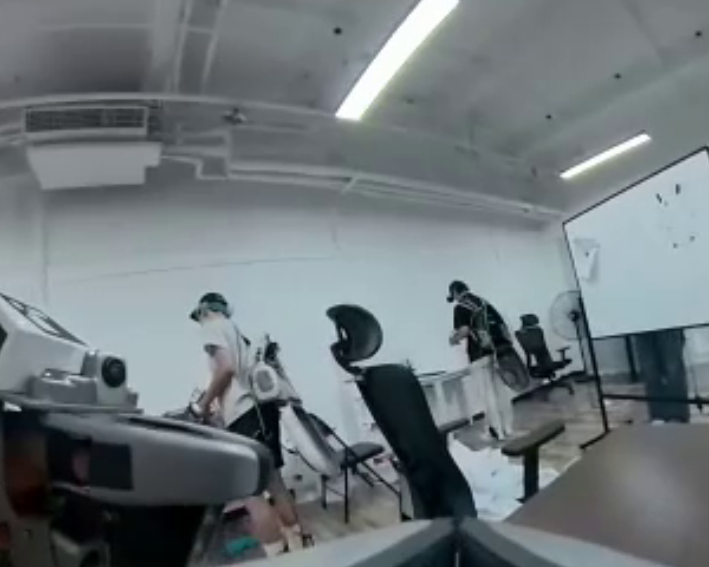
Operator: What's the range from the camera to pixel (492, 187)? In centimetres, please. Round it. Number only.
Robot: 477
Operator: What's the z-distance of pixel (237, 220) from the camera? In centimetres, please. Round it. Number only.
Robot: 349
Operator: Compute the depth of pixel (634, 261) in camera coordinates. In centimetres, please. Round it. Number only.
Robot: 170
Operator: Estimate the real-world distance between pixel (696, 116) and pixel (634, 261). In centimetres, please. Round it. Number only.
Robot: 374
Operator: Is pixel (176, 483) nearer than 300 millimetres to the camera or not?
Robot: yes
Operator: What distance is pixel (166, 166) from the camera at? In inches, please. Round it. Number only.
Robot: 131
